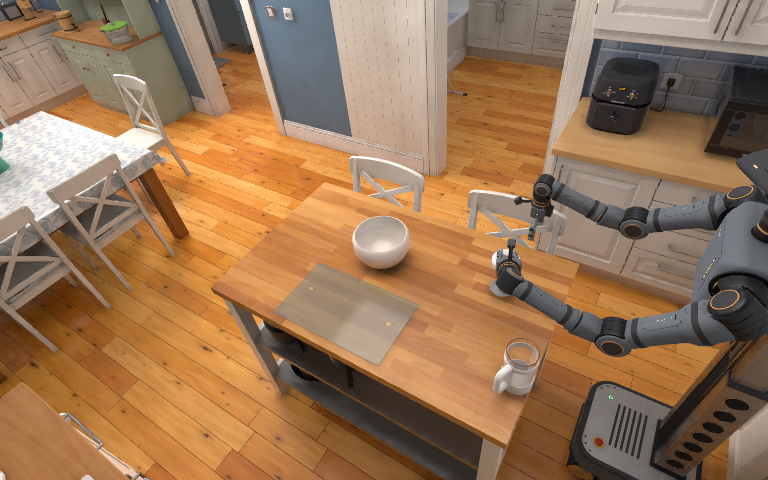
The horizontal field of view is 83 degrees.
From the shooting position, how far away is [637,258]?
8.194 ft

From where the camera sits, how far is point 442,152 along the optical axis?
11.978 ft

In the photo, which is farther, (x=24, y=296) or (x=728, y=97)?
(x=24, y=296)

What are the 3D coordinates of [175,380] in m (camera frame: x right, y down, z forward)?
(-1.228, 0.828, 2.565)

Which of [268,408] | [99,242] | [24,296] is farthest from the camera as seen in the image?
[99,242]

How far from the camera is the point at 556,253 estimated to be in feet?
9.166

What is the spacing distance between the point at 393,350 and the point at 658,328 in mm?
795

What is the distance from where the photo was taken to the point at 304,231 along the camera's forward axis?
199.8 centimetres

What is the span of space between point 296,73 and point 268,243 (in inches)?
95.12

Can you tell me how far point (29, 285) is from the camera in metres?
2.605

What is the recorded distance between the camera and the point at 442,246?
184.8 centimetres

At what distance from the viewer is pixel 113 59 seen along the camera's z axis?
14.625 feet

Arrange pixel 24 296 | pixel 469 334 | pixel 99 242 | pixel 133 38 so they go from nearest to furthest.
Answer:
pixel 469 334 → pixel 24 296 → pixel 99 242 → pixel 133 38

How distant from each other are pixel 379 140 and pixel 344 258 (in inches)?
86.42

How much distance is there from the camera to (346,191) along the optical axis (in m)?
2.182

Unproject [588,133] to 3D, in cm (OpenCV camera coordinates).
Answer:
(111.8, -58.2, 238.2)

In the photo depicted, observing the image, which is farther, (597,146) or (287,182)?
(287,182)

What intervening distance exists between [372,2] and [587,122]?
1674 mm

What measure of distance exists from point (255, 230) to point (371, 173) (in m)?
1.587

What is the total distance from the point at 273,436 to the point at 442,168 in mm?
2469

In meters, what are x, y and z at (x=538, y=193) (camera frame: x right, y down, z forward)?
(0.560, -0.168, 1.577)

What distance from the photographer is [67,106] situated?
18.047ft

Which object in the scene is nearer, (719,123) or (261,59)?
(719,123)
